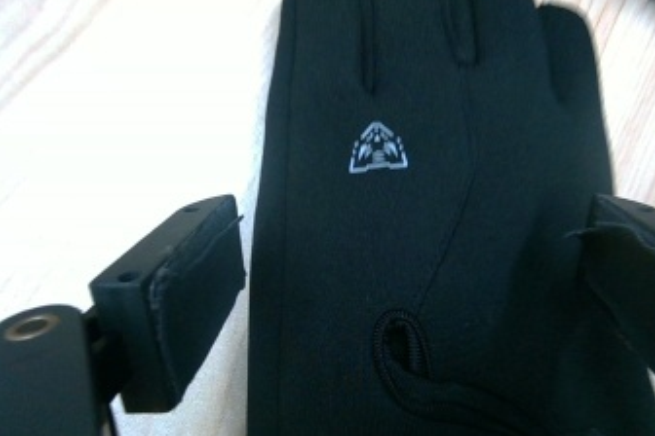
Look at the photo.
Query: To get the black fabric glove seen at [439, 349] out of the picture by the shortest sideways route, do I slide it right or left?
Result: Right.
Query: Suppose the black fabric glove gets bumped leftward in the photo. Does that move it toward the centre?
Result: Yes.
